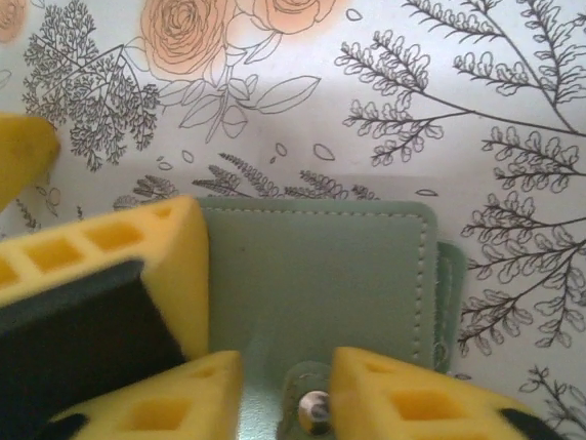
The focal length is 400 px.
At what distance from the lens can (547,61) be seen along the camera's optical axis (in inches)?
3.39

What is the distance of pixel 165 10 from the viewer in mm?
133

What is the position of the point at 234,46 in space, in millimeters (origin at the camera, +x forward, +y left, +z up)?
(122, 18, 53)

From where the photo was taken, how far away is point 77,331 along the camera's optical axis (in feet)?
0.202

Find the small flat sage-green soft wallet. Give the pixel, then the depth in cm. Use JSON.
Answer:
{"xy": [315, 278], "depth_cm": 9.5}

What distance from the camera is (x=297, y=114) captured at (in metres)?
0.113

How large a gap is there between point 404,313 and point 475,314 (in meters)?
0.018

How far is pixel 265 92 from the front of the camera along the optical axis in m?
0.117

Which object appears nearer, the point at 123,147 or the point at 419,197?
the point at 419,197

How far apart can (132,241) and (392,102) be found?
0.232 ft

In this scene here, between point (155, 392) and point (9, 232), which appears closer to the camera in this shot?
point (155, 392)

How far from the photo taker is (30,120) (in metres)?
0.151

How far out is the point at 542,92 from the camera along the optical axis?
8.7 cm

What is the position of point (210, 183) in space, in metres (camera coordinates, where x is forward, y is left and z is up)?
(0.127, 0.026, 0.012)

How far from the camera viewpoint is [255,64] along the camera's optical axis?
11.8 cm

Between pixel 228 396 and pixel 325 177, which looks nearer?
pixel 228 396

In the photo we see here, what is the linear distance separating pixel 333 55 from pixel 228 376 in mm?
84

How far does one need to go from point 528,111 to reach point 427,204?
0.097 ft
